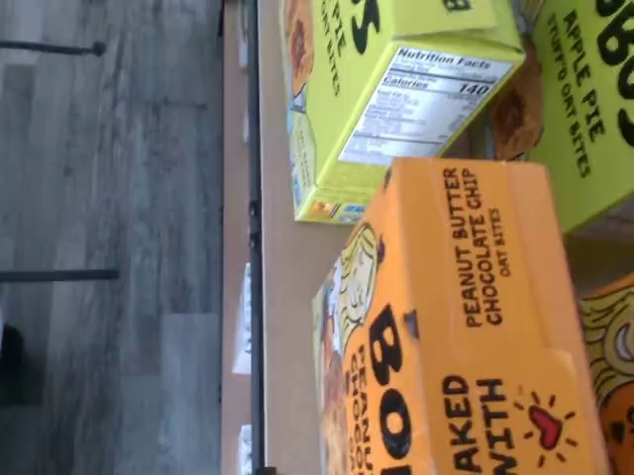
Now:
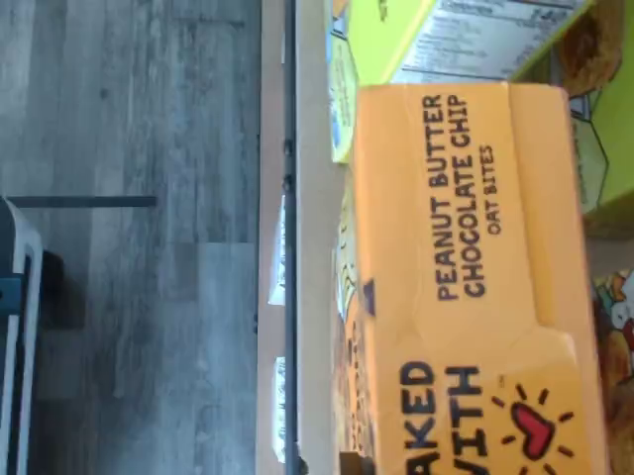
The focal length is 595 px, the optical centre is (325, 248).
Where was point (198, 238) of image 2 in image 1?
[161, 310]
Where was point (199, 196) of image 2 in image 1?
[162, 268]
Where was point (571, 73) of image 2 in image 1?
[501, 140]
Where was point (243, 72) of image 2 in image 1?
[206, 149]
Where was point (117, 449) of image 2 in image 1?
out of view
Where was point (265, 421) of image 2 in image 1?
out of view
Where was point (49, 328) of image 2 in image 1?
[5, 405]
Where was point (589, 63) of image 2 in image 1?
[517, 132]
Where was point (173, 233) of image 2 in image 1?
[136, 305]
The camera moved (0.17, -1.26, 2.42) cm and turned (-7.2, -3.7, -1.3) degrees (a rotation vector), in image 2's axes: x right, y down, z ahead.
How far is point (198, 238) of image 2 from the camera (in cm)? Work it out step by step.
In image 1: (161, 310)
Lens distortion: small
With the camera's turn undone = (161, 310) rotated by (7.2, 3.7, 1.3) degrees = (202, 231)
Parallax in y = 231 − 238 = -7 px, too small to triangulate
Depth ≈ 100.1 cm
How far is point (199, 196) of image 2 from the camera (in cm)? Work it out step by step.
In image 1: (162, 268)
Lens distortion: small
With the camera's turn undone = (162, 268) rotated by (7.2, 3.7, 1.3) degrees = (203, 190)
Parallax in y = 190 − 196 = -6 px, too small to triangulate
Depth ≈ 102.0 cm
